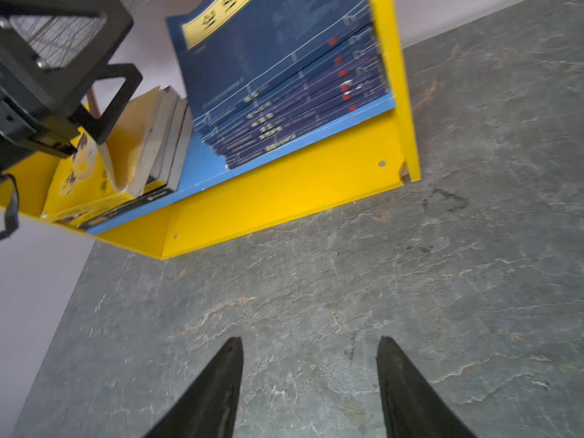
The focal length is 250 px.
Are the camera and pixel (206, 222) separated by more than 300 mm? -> yep
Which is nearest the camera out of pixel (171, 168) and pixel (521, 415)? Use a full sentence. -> For pixel (171, 168) versus pixel (521, 415), closer to the camera is pixel (521, 415).
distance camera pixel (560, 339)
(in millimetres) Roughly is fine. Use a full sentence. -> Pixel (560, 339) lies at roughly 202 mm from the camera.
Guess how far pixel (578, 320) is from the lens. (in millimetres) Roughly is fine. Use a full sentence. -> By my estimate, pixel (578, 320) is 201 mm from the camera.
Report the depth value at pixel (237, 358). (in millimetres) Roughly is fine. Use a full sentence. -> From the lens, pixel (237, 358) is about 91 mm away.
